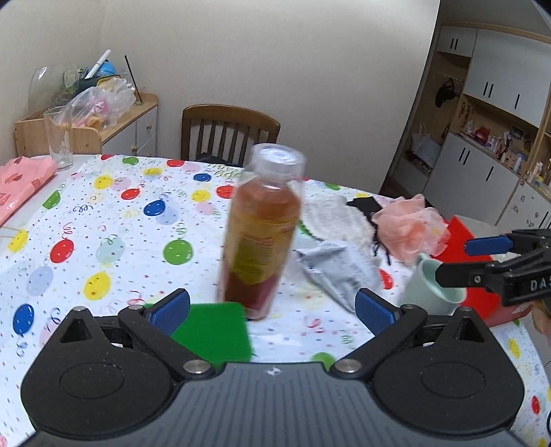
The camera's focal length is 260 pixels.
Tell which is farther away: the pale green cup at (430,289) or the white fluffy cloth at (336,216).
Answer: the white fluffy cloth
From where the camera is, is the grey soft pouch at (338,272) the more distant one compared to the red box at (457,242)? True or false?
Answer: false
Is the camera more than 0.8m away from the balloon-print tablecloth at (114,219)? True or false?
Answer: false
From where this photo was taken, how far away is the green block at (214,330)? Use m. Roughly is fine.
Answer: 0.23m
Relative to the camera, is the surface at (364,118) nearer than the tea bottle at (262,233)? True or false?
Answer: false
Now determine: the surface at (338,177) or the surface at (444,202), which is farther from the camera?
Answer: the surface at (444,202)
